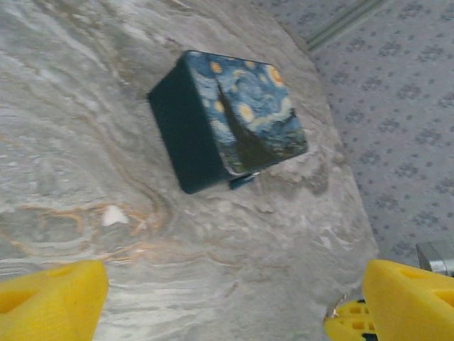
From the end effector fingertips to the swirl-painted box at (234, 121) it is 7.9 inches.
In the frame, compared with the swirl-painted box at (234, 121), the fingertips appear lower.
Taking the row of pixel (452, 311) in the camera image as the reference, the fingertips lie above it.
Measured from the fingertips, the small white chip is 7.0 inches away.
